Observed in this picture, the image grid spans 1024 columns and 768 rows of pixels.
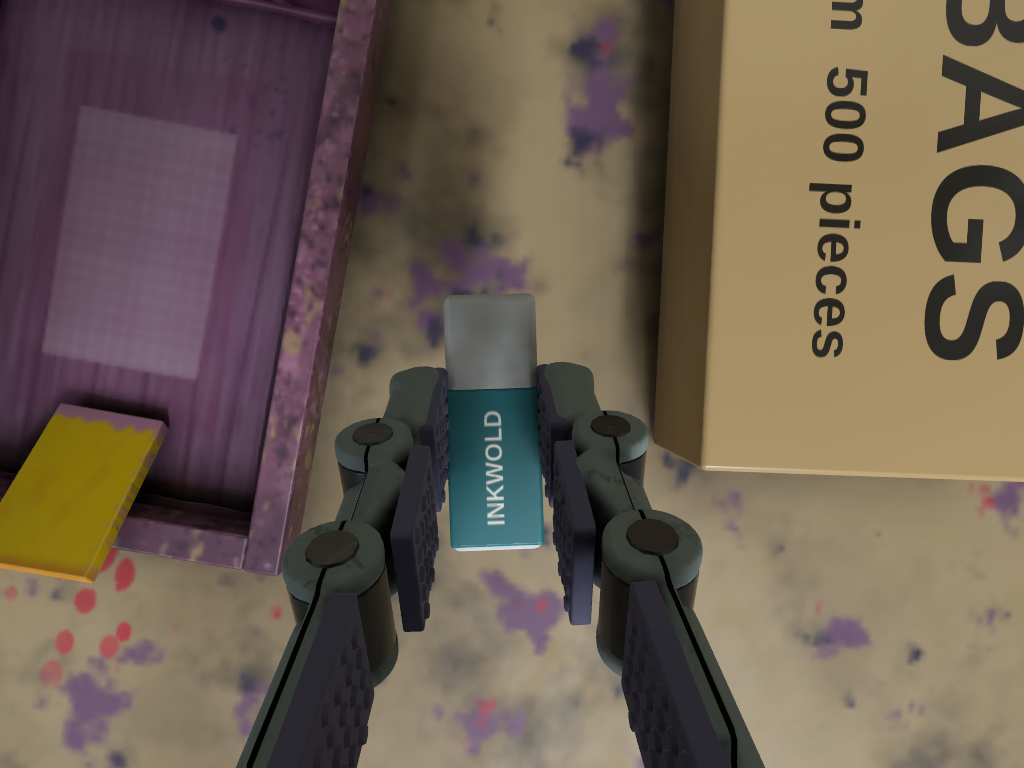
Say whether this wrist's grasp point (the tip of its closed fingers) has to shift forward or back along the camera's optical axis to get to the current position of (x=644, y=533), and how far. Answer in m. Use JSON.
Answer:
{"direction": "back", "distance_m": 0.045}

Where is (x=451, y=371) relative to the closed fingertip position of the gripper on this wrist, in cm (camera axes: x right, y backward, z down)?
(-1.0, -0.9, -1.7)

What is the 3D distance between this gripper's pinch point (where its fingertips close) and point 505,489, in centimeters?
1.6

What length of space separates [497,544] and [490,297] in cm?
5.9

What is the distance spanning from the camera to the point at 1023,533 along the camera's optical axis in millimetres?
255

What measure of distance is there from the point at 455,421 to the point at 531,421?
0.018 metres

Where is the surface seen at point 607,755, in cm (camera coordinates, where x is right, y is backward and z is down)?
(3.9, -25.4, 15.1)

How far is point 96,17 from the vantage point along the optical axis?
9.36 inches

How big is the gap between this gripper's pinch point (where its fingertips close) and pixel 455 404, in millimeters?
16

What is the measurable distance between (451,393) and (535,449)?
0.079 ft

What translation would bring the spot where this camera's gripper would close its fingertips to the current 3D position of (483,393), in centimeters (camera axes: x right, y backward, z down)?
(-0.3, -0.9, -1.1)

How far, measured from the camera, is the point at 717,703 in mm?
71

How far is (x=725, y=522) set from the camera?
0.252 meters

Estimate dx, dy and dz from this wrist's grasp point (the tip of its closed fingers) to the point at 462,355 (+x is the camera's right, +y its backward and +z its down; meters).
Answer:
(-0.008, -0.009, -0.020)

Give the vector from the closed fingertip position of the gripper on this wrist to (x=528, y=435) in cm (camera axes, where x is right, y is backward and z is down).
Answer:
(0.8, -1.0, -0.1)

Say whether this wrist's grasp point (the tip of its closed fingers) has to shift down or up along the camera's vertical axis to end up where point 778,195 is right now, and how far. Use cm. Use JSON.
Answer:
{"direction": "up", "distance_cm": 7.0}

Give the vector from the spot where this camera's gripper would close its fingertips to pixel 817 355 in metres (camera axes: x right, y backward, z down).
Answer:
(0.097, -0.050, -0.022)

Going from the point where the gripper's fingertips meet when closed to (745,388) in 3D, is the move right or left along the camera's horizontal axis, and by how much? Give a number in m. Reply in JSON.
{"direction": "right", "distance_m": 0.075}

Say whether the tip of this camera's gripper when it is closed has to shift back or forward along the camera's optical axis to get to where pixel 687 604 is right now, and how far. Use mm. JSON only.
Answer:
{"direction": "back", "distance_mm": 46}

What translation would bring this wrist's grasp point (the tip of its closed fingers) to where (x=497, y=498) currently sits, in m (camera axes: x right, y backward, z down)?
(0.001, -0.010, 0.014)
